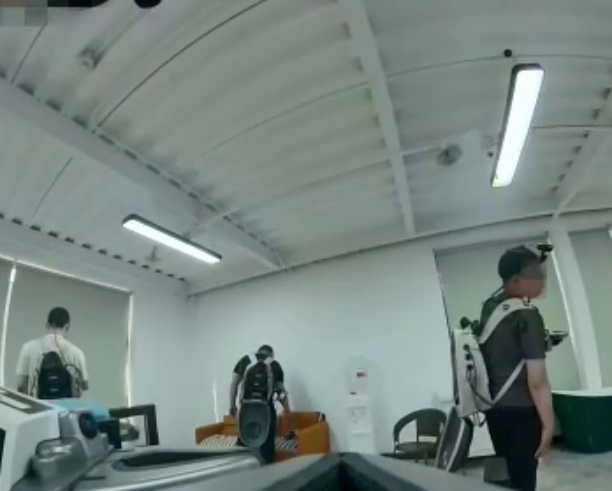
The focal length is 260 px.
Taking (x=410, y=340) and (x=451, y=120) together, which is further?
(x=410, y=340)

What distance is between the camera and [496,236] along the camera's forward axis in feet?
9.71

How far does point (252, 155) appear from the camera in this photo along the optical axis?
232.6 cm

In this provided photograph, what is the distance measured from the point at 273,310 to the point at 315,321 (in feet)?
2.33

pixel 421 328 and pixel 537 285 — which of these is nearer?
pixel 537 285

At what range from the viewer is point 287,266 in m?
3.88

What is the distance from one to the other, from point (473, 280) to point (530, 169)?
4.735ft

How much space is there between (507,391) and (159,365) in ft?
14.72

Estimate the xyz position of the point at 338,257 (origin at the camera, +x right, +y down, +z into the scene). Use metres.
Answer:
(0.457, 0.165, 3.771)

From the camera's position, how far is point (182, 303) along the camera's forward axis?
14.780 feet

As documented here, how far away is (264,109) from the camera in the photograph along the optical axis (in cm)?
194.1

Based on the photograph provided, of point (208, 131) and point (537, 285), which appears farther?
point (208, 131)

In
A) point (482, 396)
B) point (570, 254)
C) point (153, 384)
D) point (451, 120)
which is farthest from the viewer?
point (153, 384)

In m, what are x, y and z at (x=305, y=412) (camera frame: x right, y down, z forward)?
(-0.056, 2.125, 2.971)

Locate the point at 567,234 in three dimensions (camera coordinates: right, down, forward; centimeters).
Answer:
(330.8, -36.6, 257.2)

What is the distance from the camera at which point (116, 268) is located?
3.62 meters

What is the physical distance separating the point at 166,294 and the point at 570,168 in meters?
5.89

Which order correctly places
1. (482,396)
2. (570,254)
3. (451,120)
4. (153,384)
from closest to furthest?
(482,396)
(451,120)
(570,254)
(153,384)

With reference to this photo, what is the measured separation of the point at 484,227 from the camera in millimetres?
3083

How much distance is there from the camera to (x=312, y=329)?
136.74 inches

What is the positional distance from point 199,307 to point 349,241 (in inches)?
113.16

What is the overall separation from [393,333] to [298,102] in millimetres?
2615

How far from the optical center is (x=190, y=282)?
15.512 feet
